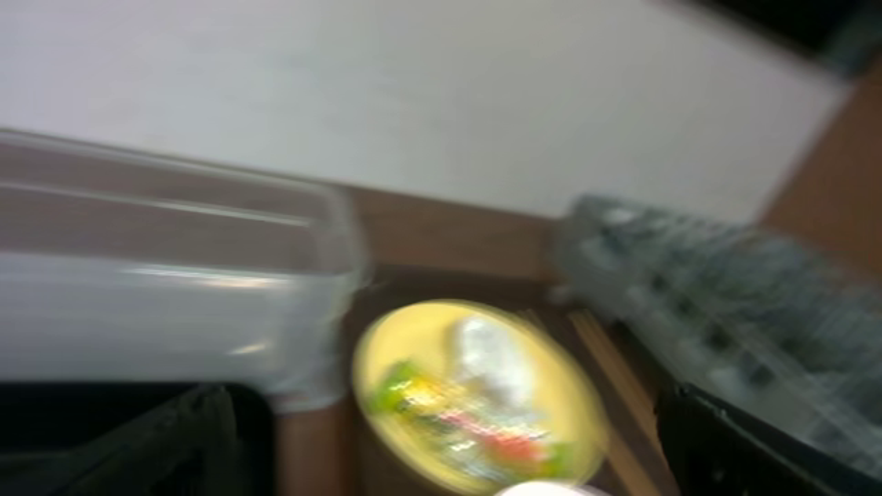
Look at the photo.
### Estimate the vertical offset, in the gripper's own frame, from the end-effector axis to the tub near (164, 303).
down: 5.0 cm

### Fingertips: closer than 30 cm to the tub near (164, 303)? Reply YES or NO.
YES

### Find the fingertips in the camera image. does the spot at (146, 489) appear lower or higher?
lower

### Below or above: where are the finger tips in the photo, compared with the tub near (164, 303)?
below

